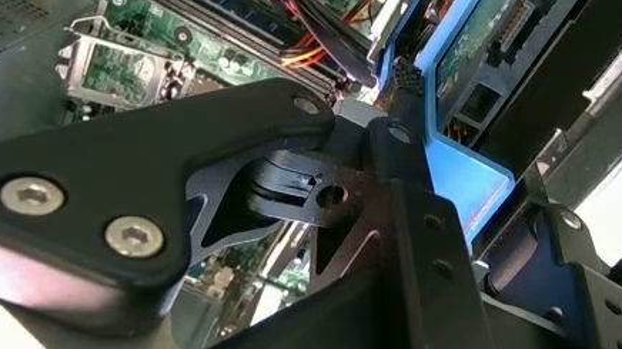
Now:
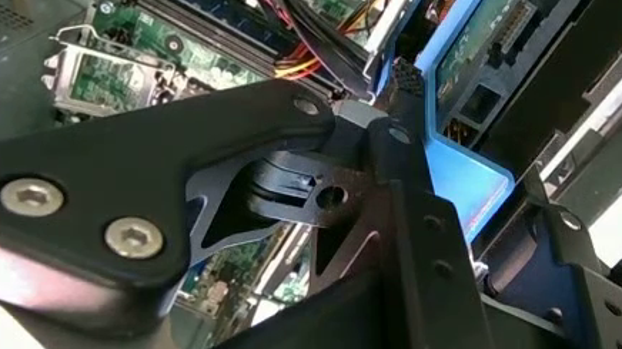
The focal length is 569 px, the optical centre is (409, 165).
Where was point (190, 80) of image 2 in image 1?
[198, 70]
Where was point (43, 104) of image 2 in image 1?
[56, 94]
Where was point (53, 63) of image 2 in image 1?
[67, 53]
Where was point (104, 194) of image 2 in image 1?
on the gripper
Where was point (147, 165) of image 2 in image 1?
on the gripper
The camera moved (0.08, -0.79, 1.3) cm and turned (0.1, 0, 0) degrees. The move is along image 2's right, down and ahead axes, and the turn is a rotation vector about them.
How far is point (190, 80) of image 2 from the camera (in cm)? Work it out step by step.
Same point in image 1: (198, 70)
Lens distortion: small
With the camera's turn undone = (198, 70) rotated by (-0.1, 0, 0) degrees = (198, 71)
Parallax in y = 71 - 80 = -9 px, too small to triangulate
Depth ≈ 36.4 cm
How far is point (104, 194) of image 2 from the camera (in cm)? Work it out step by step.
Same point in image 1: it moves with the camera, so can't triangulate
Depth ≈ 6.9 cm
